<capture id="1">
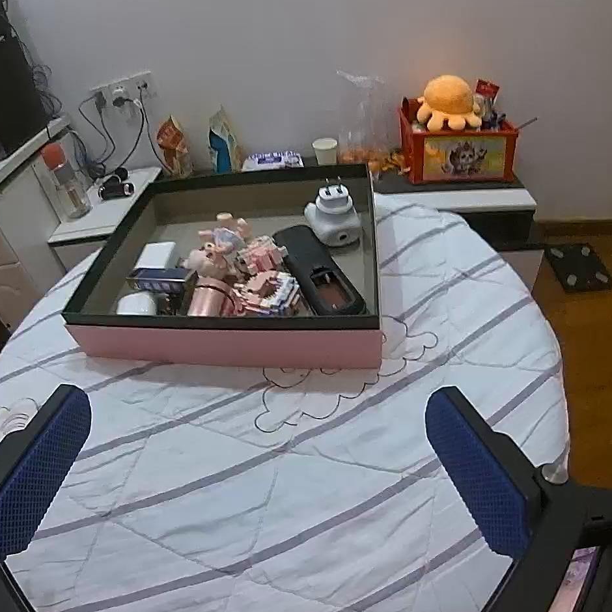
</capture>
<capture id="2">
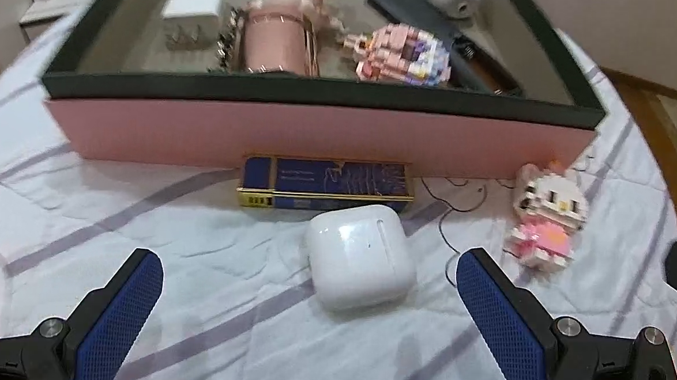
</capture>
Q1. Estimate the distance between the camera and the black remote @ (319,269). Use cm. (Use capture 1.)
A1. about 37.7 cm

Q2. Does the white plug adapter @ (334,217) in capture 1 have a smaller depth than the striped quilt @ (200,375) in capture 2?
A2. nope

